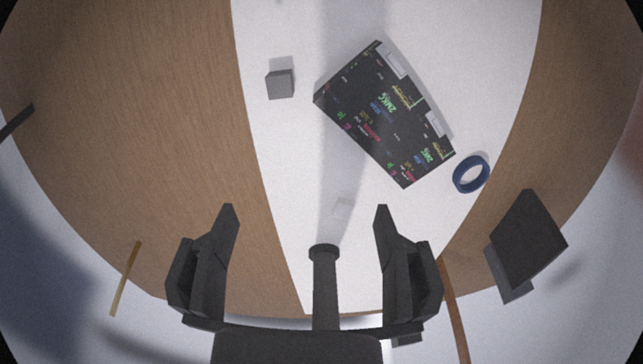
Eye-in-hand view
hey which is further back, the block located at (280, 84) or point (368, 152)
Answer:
Point (368, 152)
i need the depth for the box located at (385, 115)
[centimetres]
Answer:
29.8 centimetres
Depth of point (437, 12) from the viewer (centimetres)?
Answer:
21.6 centimetres
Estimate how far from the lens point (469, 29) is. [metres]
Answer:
0.225 metres
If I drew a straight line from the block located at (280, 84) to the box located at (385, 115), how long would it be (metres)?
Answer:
0.153 metres
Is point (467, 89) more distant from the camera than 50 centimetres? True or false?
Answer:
False
